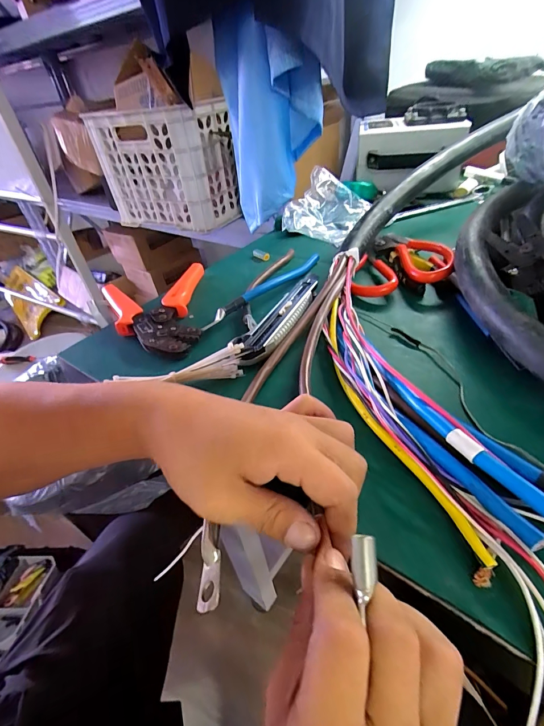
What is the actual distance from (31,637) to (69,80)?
221.9 centimetres

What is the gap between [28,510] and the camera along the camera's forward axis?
1.980ft

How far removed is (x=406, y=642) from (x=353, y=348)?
0.681 feet

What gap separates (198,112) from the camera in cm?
76.4

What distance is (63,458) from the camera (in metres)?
0.221

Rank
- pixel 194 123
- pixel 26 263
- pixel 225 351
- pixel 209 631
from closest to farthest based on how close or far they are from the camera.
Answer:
pixel 225 351 → pixel 194 123 → pixel 209 631 → pixel 26 263

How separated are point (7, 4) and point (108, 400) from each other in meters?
1.759

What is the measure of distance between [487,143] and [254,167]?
385mm

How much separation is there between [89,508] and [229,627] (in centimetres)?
48.8

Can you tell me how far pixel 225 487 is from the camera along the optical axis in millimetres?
183

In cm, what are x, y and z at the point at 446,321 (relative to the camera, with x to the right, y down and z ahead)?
(17.5, -4.2, 36.0)

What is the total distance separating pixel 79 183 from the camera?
1319mm

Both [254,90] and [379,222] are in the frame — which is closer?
[379,222]

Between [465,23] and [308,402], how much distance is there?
1.712 metres

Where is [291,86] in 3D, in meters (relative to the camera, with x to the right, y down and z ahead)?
(0.030, -0.421, 0.546)

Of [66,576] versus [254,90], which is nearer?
[66,576]

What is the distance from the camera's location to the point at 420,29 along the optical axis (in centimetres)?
123.6

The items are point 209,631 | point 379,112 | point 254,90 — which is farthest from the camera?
point 209,631

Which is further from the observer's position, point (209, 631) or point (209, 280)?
point (209, 631)

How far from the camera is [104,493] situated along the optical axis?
2.288 feet

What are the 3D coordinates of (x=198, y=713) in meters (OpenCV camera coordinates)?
(-0.160, 0.761, 0.780)

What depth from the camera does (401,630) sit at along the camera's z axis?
139 millimetres

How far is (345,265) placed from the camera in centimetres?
41.5
